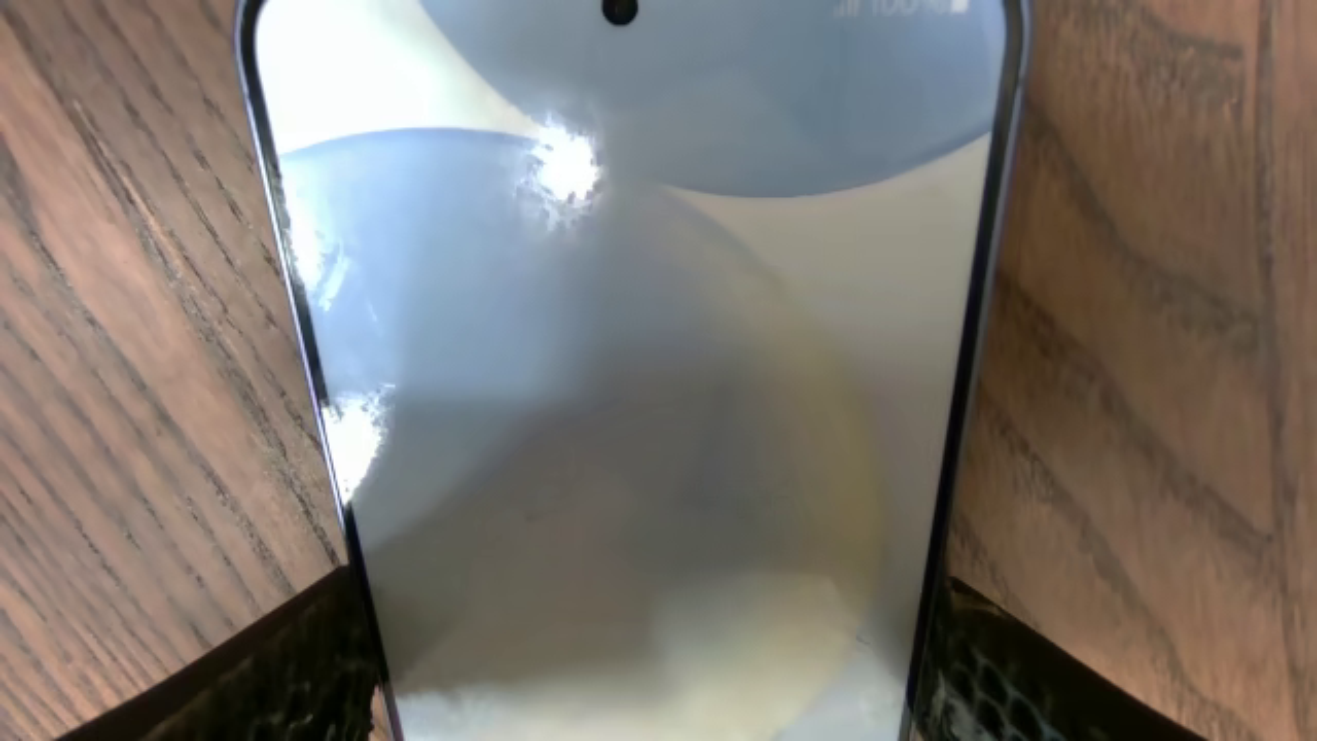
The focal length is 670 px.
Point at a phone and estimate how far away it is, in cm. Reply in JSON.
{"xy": [641, 371], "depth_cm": 7.1}
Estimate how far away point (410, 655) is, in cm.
8.6
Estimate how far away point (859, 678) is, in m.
0.085
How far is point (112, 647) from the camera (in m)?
0.104
